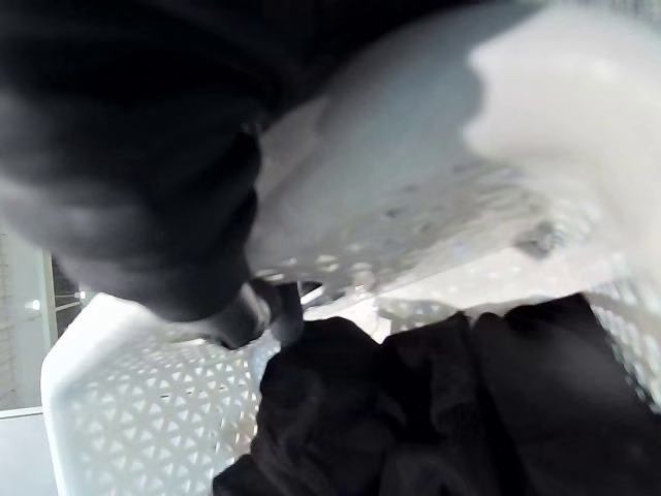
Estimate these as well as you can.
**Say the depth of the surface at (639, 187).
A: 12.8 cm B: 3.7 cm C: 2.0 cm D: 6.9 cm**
D

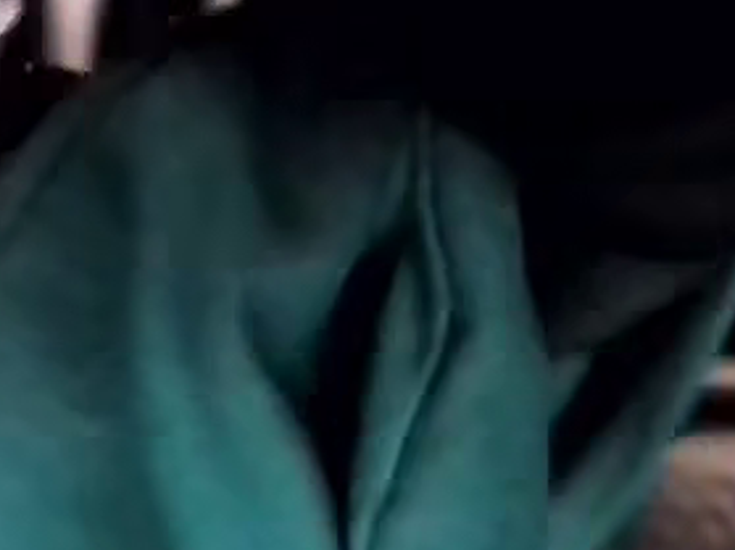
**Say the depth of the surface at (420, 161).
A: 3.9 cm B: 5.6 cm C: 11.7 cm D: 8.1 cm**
D

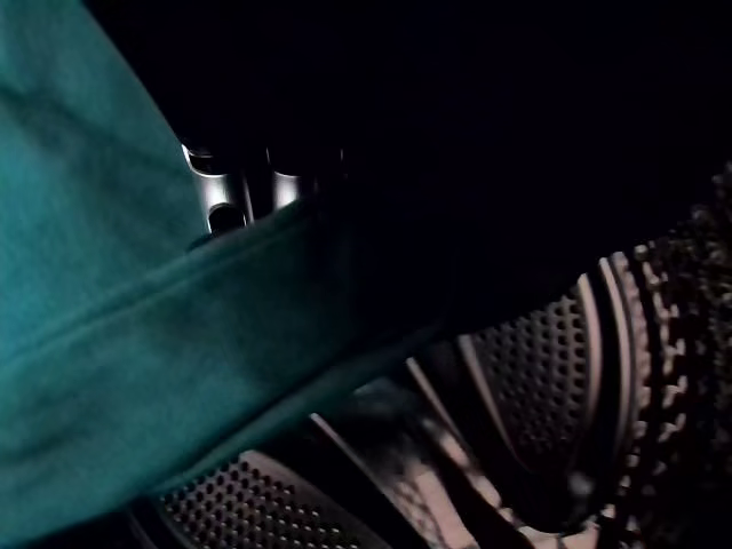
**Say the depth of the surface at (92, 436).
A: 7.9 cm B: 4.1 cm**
A

